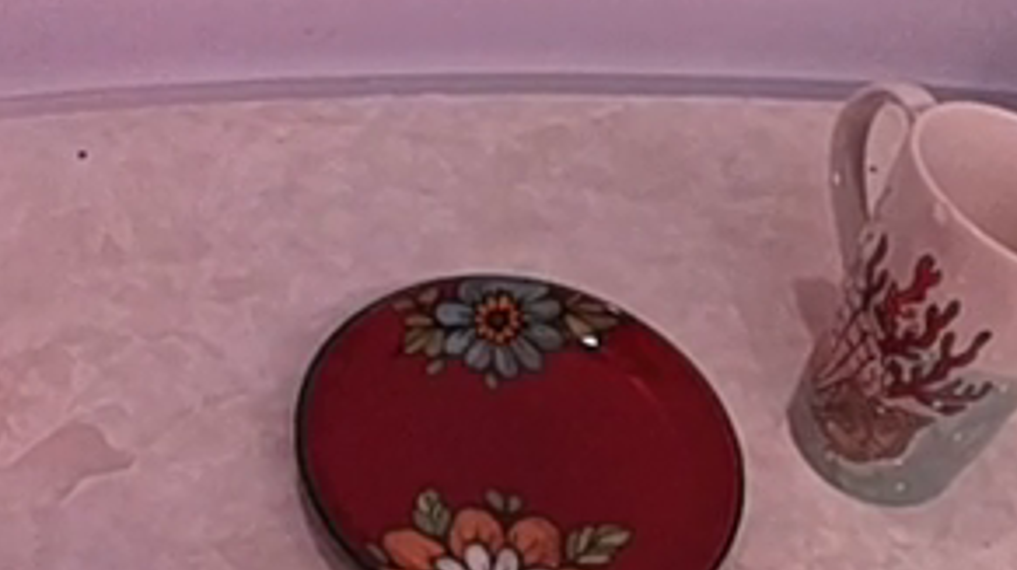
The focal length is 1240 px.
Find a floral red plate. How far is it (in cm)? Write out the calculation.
Pixel: (518, 456)
Endpoints: (304, 382), (732, 535)
Size in pixels = √((732 - 304)² + (535 - 382)²) = 455 px
Real size ≈ 15.8 cm
Depth = focal length × real size / size in pixels = 1240 × 15.8 / 455 = 43.1 cm
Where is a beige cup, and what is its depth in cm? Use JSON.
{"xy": [959, 229], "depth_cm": 38.1}
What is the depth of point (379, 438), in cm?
41.9
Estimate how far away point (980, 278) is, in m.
0.387
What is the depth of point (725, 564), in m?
0.443
